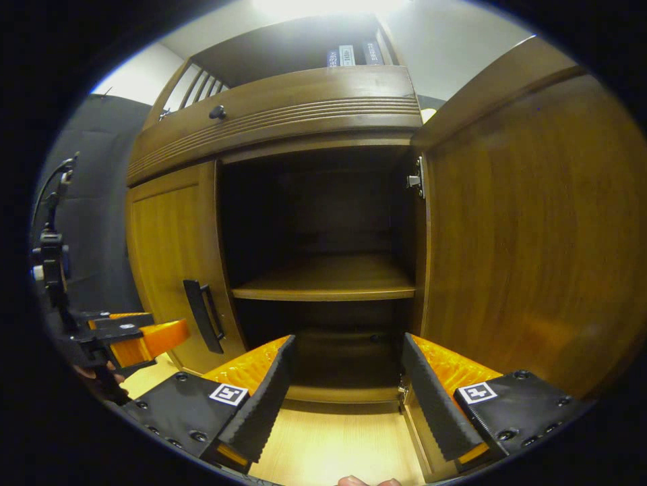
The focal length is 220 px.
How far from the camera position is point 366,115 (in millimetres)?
227

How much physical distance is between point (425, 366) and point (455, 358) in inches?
0.79

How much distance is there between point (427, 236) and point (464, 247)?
6.9 cm

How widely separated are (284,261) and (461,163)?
1.387 ft

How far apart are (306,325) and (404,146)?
0.621 metres

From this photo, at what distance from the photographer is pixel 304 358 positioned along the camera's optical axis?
0.482 m

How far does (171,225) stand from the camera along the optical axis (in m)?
0.294

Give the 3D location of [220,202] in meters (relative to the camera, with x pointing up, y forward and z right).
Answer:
(0.066, 0.288, -0.152)

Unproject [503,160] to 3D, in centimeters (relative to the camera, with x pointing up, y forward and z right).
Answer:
(5.6, 8.4, 10.3)

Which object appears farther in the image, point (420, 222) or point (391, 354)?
point (391, 354)

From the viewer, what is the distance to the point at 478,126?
98 mm

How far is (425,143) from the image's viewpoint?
190mm

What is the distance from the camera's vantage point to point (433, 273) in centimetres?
21.0

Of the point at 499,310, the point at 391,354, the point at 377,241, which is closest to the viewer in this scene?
the point at 499,310

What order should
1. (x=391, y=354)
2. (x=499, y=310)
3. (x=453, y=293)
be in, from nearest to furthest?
(x=499, y=310) < (x=453, y=293) < (x=391, y=354)

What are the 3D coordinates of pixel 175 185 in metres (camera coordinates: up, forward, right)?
(0.105, 0.282, -0.246)

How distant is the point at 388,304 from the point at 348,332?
15.5cm

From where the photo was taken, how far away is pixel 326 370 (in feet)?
1.422

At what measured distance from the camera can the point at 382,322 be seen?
61.5cm

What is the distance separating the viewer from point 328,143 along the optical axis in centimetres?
25.1

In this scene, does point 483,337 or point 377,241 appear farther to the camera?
point 377,241

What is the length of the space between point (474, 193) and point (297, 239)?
0.510 metres
